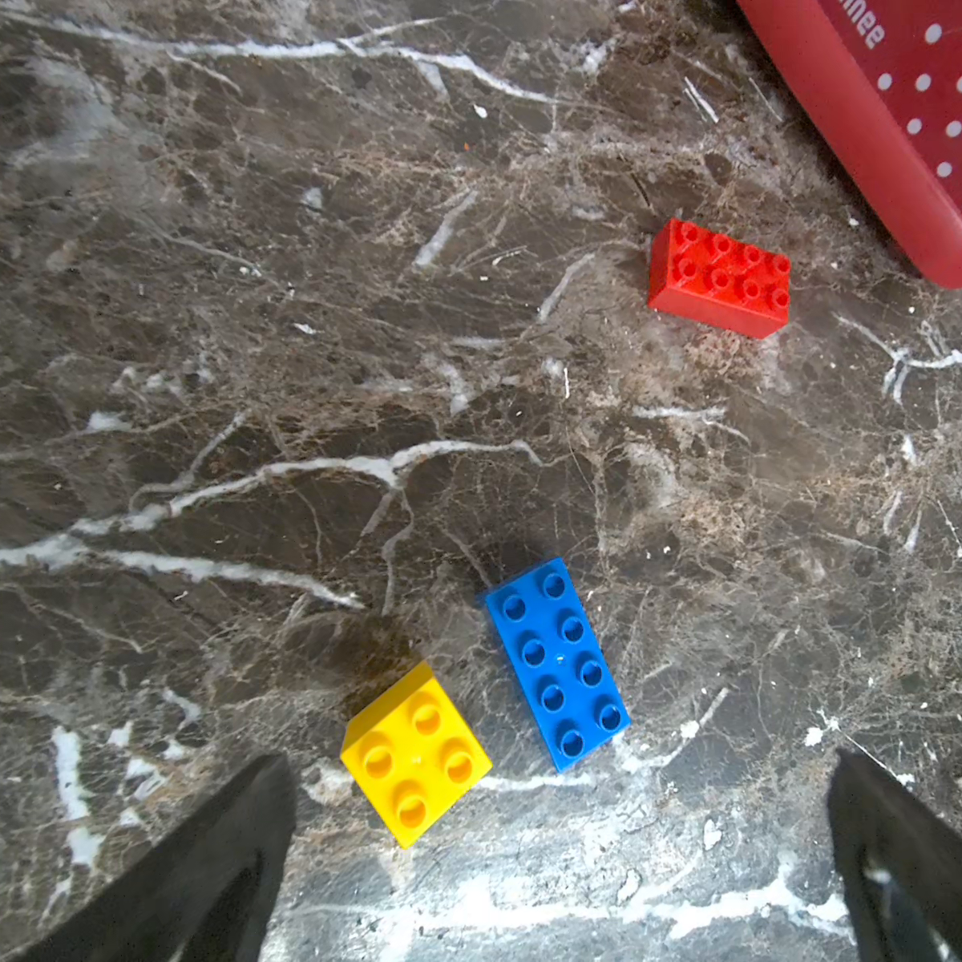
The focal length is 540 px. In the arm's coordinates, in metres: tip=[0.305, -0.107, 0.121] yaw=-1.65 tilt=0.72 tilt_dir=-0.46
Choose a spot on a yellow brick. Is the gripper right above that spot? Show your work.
Yellow brick: pixel (415, 755)
Spot straight below the gripper: (466, 686)
Error right in the picture ≈ -0.020 m
Error up in the picture ≈ -0.011 m
Picture right, in the arm's axes = (cos(yaw), sin(yaw)) = (cos(-1.65), sin(-1.65)) = (-0.079, -0.997)
Picture up, in the arm's axes = (-sin(yaw), cos(yaw)) = (0.997, -0.079)
Move = error right × picture right + error up × picture up = -0.020 × (-0.079, -0.997) + (-0.011) × (0.997, -0.079) = (-0.009, 0.021) m
New position = tip + move = (0.305, -0.107) + (-0.009, 0.021) = (0.296, -0.086) m
Length of the move = √((-0.009)² + 0.021²) = 0.023 m
Lined up (within 0.02 m)? 0.023 ≥ 0.02, so no
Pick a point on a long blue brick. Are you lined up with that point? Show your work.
Long blue brick: pixel (556, 661)
Spot straight below the gripper: (466, 686)
Error right in the picture ≈ 0.028 m
Error up in the picture ≈ 0.010 m
Picture right, in the arm's axes = (cos(yaw), sin(yaw)) = (cos(-1.65), sin(-1.65)) = (-0.079, -0.997)
Picture up, in the arm's axes = (-sin(yaw), cos(yaw)) = (0.997, -0.079)
Move = error right × picture right + error up × picture up = 0.028 × (-0.079, -0.997) + 0.010 × (0.997, -0.079) = (0.008, -0.029) m
New position = tip + move = (0.305, -0.107) + (0.008, -0.029) = (0.313, -0.136) m
Length of the move = √(0.008² + (-0.029)²) = 0.030 m
Lined up (within 0.02 m)? 0.030 ≥ 0.02, so no
